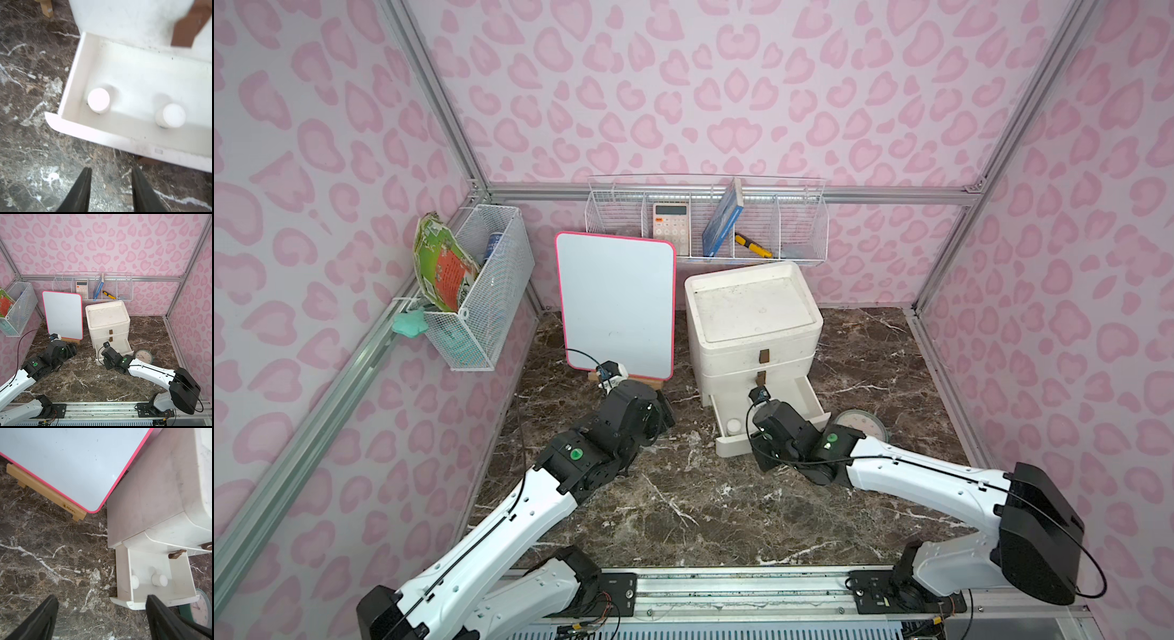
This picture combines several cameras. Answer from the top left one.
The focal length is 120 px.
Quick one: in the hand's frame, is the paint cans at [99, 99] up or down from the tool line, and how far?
up: 1.7 centimeters
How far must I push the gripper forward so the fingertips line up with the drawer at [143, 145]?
3.8 centimeters
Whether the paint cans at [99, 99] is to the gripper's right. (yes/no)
no
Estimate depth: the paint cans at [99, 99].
17.5 centimeters
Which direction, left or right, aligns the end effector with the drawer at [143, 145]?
right
